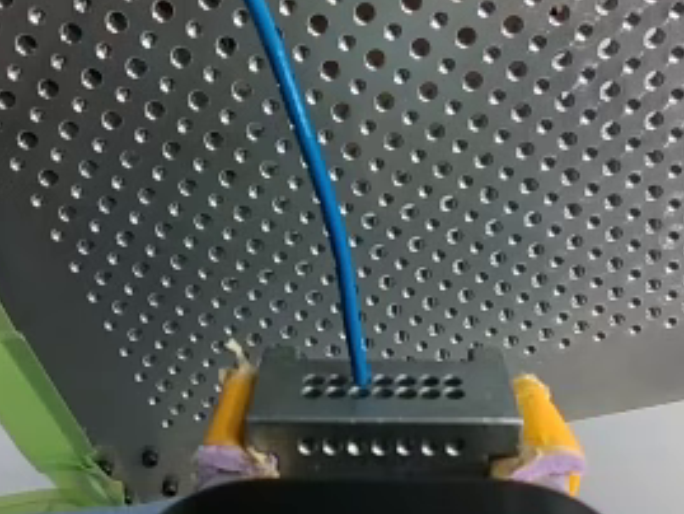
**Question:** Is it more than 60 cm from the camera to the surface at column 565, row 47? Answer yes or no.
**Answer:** No

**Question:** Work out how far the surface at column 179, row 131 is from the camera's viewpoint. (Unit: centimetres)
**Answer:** 35.3 cm

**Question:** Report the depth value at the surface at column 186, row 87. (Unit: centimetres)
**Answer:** 34.1 cm

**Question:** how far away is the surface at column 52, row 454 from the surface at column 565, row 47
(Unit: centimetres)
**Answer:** 37.6 cm

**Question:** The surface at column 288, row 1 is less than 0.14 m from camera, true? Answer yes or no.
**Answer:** No

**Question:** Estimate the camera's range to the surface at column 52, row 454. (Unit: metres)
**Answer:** 0.477 m

